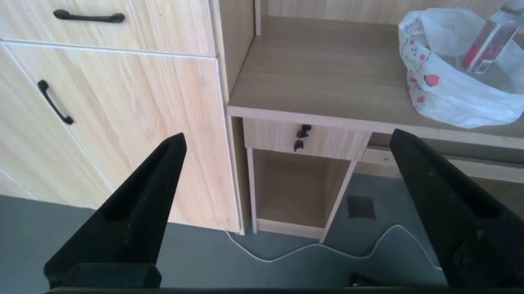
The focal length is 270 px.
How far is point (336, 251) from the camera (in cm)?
106.5
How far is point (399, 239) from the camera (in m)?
1.091
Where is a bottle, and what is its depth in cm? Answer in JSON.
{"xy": [503, 24], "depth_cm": 53.2}
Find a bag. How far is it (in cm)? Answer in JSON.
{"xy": [468, 100], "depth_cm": 50.7}
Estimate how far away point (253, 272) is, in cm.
102.2
